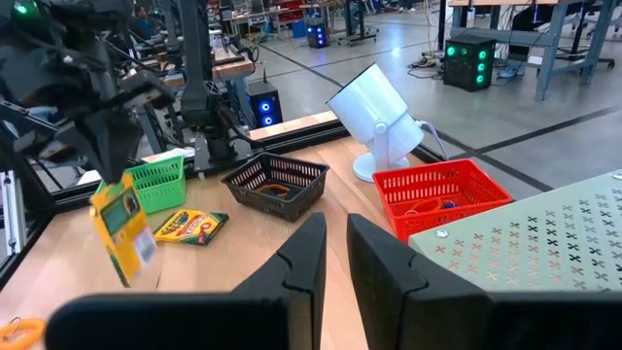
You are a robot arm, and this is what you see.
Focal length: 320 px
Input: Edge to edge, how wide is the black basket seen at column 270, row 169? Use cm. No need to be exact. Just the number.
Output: 16
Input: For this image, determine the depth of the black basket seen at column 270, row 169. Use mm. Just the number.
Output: 607
